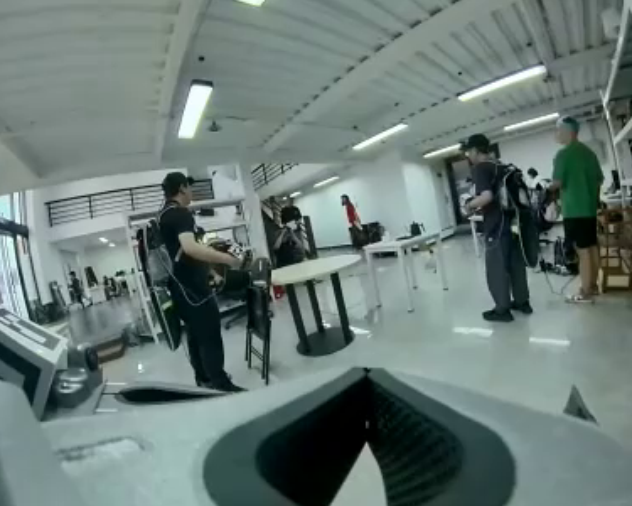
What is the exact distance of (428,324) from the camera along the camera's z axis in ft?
7.035

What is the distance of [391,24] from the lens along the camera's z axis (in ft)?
6.090

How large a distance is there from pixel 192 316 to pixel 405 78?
143.28 inches

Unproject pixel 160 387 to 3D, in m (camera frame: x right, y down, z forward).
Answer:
(-0.129, 0.107, 0.187)

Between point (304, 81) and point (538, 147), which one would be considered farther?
point (538, 147)

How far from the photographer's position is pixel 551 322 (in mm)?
1422

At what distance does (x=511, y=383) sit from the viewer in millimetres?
1082

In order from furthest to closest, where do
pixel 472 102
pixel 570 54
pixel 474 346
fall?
pixel 472 102 → pixel 570 54 → pixel 474 346

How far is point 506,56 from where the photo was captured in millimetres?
2198

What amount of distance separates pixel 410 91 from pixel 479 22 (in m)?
1.560

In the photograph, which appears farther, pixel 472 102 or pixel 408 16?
pixel 472 102

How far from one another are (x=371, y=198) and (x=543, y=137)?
383.0cm

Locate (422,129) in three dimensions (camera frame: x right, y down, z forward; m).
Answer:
(2.070, -2.531, 4.485)

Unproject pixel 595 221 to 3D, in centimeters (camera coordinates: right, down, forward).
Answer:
(230.9, -24.7, 132.9)

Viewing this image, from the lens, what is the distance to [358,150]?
4.762 metres

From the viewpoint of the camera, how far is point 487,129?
417.5cm

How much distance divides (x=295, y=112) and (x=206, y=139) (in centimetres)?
150.5

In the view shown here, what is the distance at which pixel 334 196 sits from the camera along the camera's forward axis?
16.190 ft

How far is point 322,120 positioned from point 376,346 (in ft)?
11.810

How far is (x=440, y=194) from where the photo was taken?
4.625 m

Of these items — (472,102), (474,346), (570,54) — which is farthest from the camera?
(472,102)

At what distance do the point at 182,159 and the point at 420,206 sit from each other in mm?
4304

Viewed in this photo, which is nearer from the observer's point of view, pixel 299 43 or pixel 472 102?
pixel 299 43
